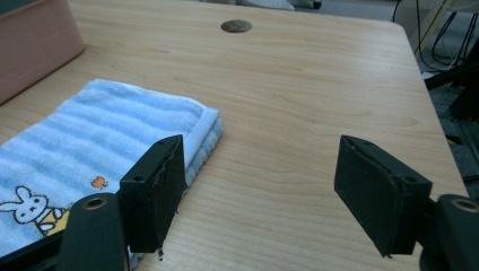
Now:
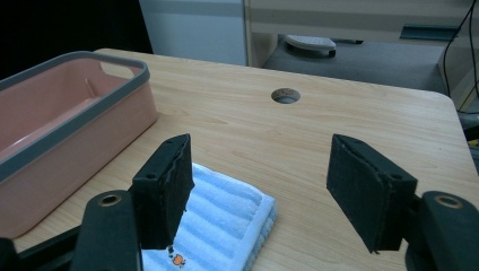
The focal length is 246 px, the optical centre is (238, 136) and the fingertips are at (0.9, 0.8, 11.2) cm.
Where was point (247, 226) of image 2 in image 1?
[185, 138]
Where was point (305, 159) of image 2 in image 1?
[256, 81]
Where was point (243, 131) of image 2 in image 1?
[187, 59]
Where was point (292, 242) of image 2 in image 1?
[239, 157]
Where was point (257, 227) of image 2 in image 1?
[196, 139]
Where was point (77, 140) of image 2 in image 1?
out of view
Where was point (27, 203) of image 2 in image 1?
out of view
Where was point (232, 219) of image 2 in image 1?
[168, 136]
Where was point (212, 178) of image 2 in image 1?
[146, 98]
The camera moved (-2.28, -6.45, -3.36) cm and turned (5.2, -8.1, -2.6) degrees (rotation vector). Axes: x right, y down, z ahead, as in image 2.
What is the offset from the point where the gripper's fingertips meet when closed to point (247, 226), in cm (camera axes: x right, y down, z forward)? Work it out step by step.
In image 1: (185, 138)
Lens distortion: small
With the camera's turn undone = (185, 138) rotated by (-5.2, 8.1, 2.6) degrees = (220, 159)
Shift in y = 159 − 226 = -67 px
Pixels from centre = 159 − 136 = 23 px
Depth = (focal length × move down − pixels from centre × move ahead) / shift = (246 × (-6.45) − 23 × (-3.36)) / (-67) = (-1586.7 − (-77.28)) / (-67) = -1509.42 / (-67) = 22.5 cm
Right of the camera = (x − centre x) × depth / focal length = (247 − 238) × 22.5 / 246 = 0.8 cm
Down from the camera = (y − centre y) × depth / focal length = (226 − 136) × 22.5 / 246 = 8.2 cm
From the fingertips = (right, down, depth) − fingertips = (0.8, 8.2, 22.5) − (0.9, 0.8, 11.2) = (-0.1, 7.4, 11.3) cm
Between the fingers? no
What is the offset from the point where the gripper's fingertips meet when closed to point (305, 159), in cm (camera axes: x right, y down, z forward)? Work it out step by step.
In image 1: (256, 81)
Lens distortion: small
With the camera's turn undone = (256, 81) rotated by (-5.2, 8.1, 2.6) degrees = (293, 105)
Shift in y = 105 − 159 = -54 px
Pixels from centre = 105 − 136 = -31 px
Depth = (focal length × move down − pixels from centre × move ahead) / shift = (246 × (-6.45) − (-31) × (-3.36)) / (-54) = (-1586.7 − 104.16) / (-54) = -1690.86 / (-54) = 31.3 cm
Right of the camera = (x − centre x) × depth / focal length = (305 − 238) × 31.3 / 246 = 8.5 cm
Down from the camera = (y − centre y) × depth / focal length = (159 − 136) × 31.3 / 246 = 2.9 cm
From the fingertips = (right, down, depth) − fingertips = (8.5, 2.9, 31.3) − (0.9, 0.8, 11.2) = (7.6, 2.1, 20.1) cm
Between the fingers? no
